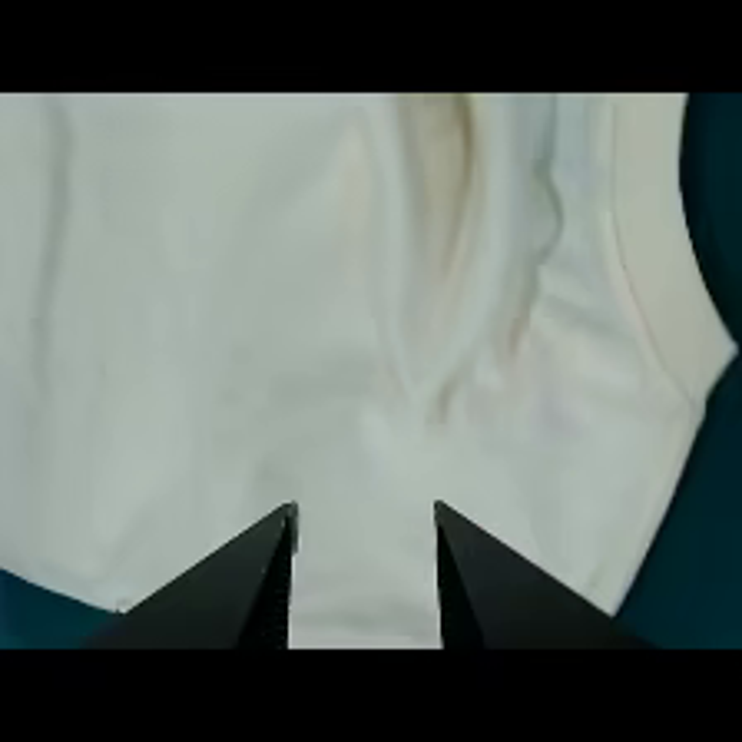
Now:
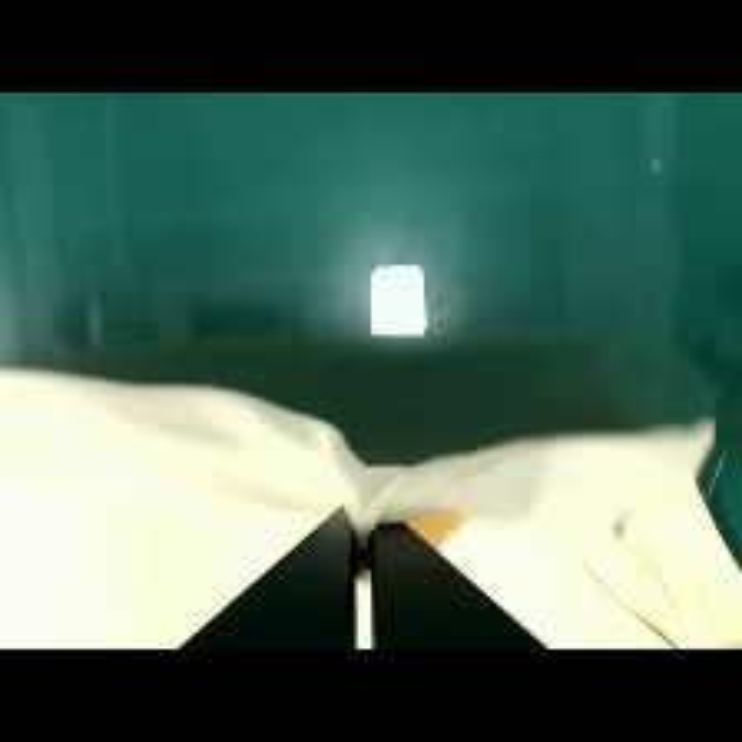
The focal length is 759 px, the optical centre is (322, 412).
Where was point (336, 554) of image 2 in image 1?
on the gripper
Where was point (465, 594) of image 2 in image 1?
on the gripper
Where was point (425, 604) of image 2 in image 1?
on the gripper
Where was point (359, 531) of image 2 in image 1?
on the gripper
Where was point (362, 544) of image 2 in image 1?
on the gripper
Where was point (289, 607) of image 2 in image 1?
on the gripper
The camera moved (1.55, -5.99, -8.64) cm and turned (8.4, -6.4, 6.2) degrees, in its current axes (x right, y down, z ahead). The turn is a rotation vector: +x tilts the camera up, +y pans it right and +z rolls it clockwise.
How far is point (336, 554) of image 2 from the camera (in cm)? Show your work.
In image 1: it moves with the camera, so can't triangulate
Depth ~ 13.6 cm
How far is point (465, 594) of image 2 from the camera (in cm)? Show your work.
In image 1: it moves with the camera, so can't triangulate
Depth ~ 11.8 cm
